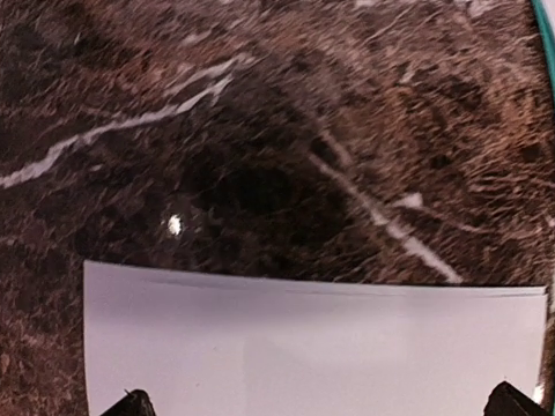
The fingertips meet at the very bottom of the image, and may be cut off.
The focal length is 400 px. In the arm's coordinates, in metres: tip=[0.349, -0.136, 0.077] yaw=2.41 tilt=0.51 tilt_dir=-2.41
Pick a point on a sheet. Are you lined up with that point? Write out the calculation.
Sheet: at (274, 379)
Where the gripper would land: (311, 350)
Error right in the picture ≈ -0.016 m
Error up in the picture ≈ -0.013 m
Picture right, in the arm's axes = (cos(yaw), sin(yaw)) = (cos(2.41), sin(2.41)) = (-0.744, 0.668)
Picture up, in the arm's axes = (-sin(yaw), cos(yaw)) = (-0.668, -0.744)
Move = error right · picture right + error up · picture up = -0.016 · (-0.744, 0.668) + (-0.013) · (-0.668, -0.744) = (0.021, -0.001) m
Goal = tip + move = (0.349, -0.136) + (0.021, -0.001) = (0.370, -0.137) m
Distance to move = √(0.021² + (-0.001)²) = 0.021 m
Lined up (within 0.02 m)? 0.021 ≥ 0.02, so no
